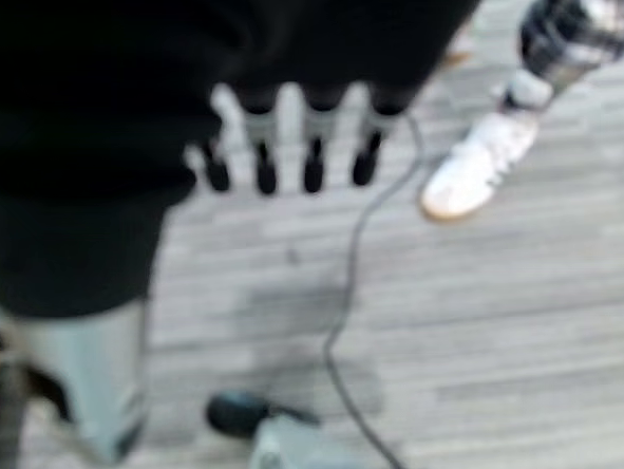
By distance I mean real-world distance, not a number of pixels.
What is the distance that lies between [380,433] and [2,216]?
1.849ft

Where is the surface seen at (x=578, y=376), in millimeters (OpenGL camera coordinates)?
(420, -225, -536)

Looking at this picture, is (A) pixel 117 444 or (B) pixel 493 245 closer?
(A) pixel 117 444

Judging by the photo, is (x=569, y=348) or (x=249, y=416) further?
(x=569, y=348)

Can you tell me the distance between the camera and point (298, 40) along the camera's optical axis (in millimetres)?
86

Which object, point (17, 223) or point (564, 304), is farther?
point (564, 304)

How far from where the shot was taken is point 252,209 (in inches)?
27.03

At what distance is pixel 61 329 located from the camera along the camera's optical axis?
0.122m

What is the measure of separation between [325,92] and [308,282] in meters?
0.526

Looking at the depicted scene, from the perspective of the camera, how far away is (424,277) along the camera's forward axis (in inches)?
23.98

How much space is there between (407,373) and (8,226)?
564 mm

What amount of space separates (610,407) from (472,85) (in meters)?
0.652

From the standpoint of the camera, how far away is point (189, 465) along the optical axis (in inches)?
20.22

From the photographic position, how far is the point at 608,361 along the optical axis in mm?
542

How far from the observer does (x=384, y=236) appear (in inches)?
25.35

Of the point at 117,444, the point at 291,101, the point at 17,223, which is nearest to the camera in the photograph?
the point at 17,223

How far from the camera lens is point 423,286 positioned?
0.603 metres

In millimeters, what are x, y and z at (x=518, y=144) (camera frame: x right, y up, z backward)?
(357, 155, -603)

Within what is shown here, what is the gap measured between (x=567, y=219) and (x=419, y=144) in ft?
0.993

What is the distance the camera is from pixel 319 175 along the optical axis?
0.575 ft

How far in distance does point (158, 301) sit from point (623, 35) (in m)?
0.820

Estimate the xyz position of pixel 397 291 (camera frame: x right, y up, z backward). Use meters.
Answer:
(0.153, -0.102, -0.602)

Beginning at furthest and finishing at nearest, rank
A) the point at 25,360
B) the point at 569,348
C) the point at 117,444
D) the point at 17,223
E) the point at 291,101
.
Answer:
the point at 291,101, the point at 569,348, the point at 117,444, the point at 25,360, the point at 17,223
